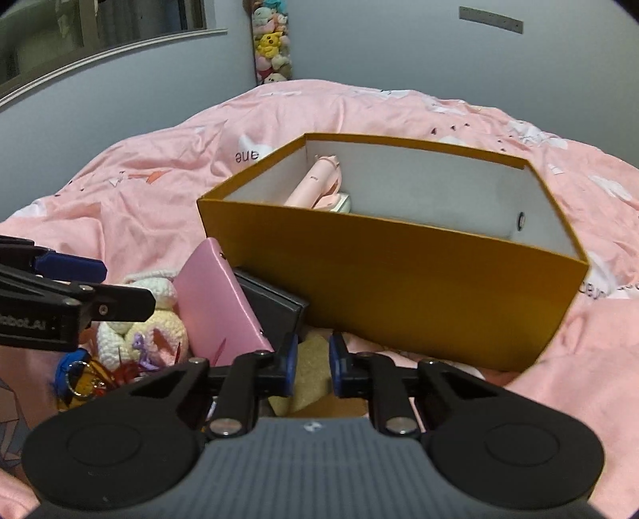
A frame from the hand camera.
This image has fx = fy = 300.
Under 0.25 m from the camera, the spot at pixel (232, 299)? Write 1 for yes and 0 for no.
1
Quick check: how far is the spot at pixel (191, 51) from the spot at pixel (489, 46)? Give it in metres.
1.810 m
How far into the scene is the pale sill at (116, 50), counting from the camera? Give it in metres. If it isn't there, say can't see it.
0.879 m
